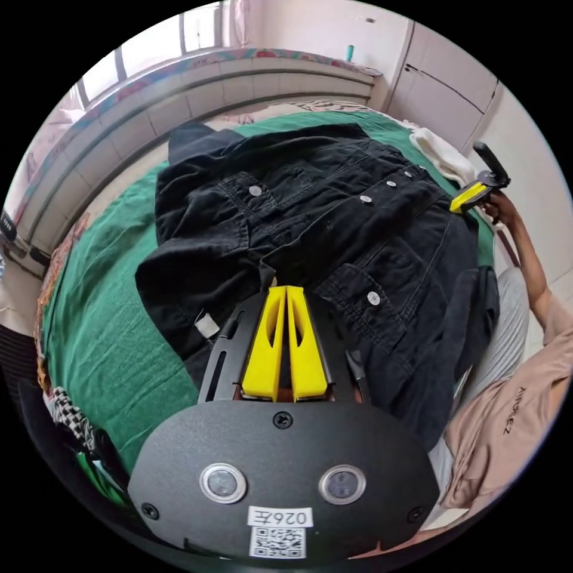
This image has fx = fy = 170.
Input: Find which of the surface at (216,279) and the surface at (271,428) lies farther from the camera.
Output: the surface at (216,279)
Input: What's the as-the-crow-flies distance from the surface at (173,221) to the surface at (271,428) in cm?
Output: ~28.0 cm
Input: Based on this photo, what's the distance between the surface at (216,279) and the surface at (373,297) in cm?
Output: ~20.1 cm
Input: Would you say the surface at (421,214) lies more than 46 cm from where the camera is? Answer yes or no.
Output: no
